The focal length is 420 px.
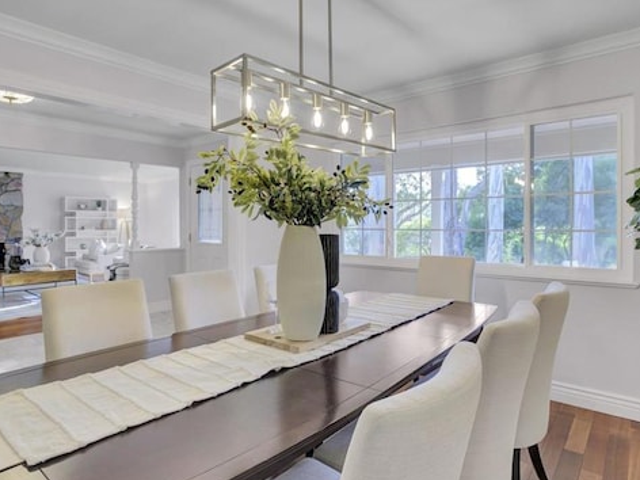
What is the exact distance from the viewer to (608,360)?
2.90m

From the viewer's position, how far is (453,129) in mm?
3541

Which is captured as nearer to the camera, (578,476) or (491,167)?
(578,476)

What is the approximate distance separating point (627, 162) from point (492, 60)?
1139mm

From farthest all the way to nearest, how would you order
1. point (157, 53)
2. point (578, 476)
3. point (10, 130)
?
point (10, 130) > point (157, 53) > point (578, 476)

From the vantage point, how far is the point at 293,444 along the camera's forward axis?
957 millimetres

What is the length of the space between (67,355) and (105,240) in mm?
10206

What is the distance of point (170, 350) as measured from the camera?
1608 millimetres

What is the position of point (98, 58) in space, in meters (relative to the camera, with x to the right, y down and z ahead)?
(-1.51, -1.23, 2.78)

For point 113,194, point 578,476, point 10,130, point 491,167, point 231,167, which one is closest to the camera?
point 231,167

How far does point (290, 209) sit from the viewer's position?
1.62m

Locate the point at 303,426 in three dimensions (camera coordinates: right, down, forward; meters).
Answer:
(-0.04, 0.46, 1.04)

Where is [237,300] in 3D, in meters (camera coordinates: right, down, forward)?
(-0.48, 0.35, 2.42)

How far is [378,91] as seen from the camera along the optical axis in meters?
3.84

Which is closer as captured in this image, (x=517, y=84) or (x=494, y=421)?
(x=494, y=421)

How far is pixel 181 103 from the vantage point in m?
3.31

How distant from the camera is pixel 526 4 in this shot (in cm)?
236

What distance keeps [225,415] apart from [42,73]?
8.34 ft

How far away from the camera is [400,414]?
2.19ft

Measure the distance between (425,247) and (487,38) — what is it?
5.64 ft

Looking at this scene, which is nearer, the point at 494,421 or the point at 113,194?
the point at 494,421

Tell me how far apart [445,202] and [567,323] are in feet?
4.23

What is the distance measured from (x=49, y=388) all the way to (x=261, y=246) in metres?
2.92
